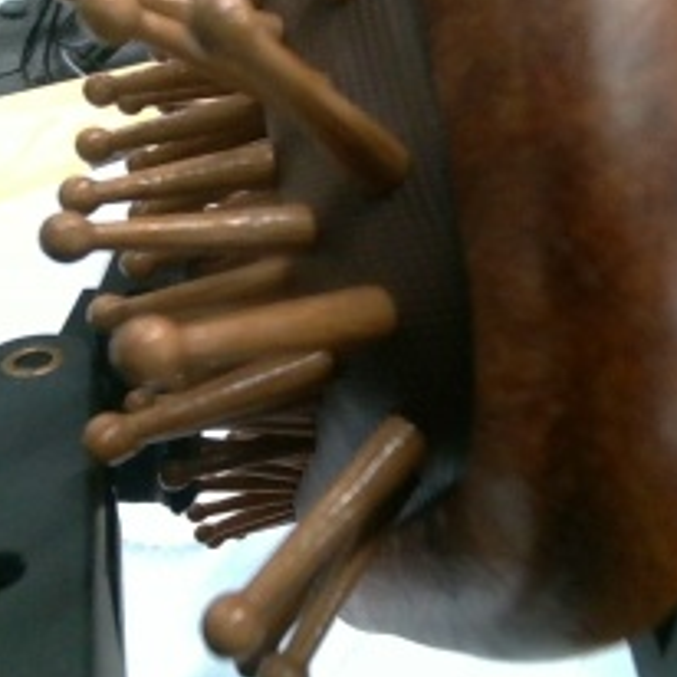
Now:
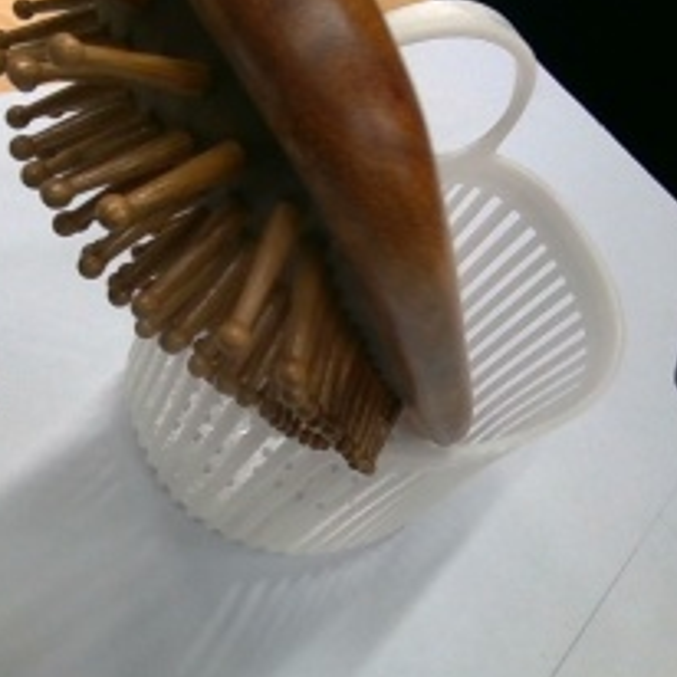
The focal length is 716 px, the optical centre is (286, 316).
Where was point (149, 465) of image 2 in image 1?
hidden
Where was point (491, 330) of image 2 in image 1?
hidden
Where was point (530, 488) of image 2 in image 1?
hidden
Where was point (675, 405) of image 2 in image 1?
hidden
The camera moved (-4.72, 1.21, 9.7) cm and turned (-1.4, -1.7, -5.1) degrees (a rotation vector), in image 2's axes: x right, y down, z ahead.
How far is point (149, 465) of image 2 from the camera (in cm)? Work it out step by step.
Match in image 1: hidden, so can't triangulate
Estimated depth ≈ 22.7 cm
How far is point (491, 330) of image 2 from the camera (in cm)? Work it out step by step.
Match in image 1: hidden, so can't triangulate
Estimated depth ≈ 24.4 cm
